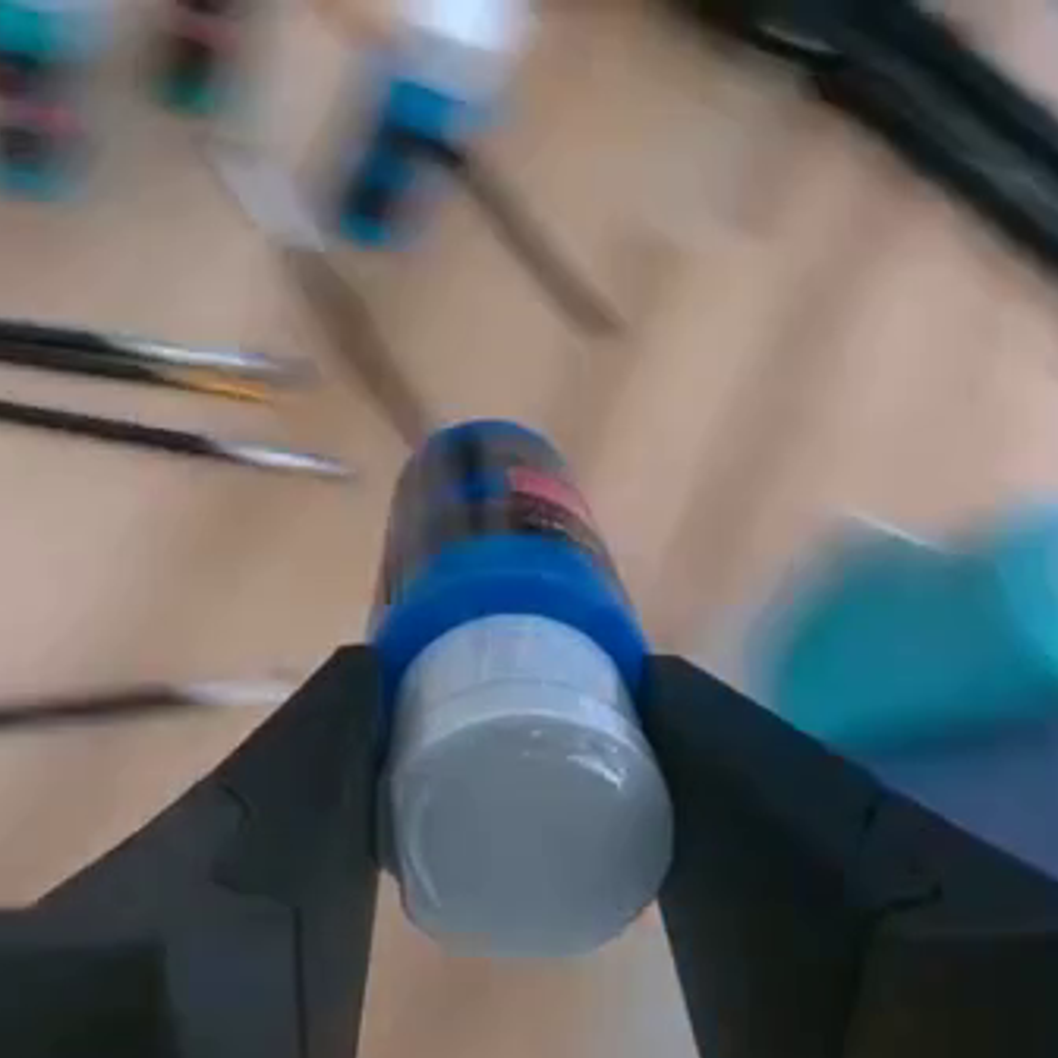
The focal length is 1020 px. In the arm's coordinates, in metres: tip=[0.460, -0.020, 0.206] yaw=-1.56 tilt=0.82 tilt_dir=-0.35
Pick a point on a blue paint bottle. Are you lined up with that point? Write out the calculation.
Blue paint bottle: at (505, 584)
Where the gripper would land if lowered straight down: (530, 745)
Error right in the picture ≈ -0.008 m
Error up in the picture ≈ 0.013 m
Picture right, in the arm's axes = (cos(yaw), sin(yaw)) = (cos(-1.56), sin(-1.56)) = (0.011, -1.000)
Picture up, in the arm's axes = (-sin(yaw), cos(yaw)) = (1.000, 0.011)
Move = error right × picture right + error up × picture up = -0.008 × (0.011, -1.000) + 0.013 × (1.000, 0.011) = (0.013, 0.008) m
Goal = tip + move = (0.460, -0.020) + (0.013, 0.008) = (0.473, -0.012) m
Length of the move = √(0.013² + 0.008²) = 0.015 m
Lined up (within 0.02 m)? 0.015 < 0.02, so yes
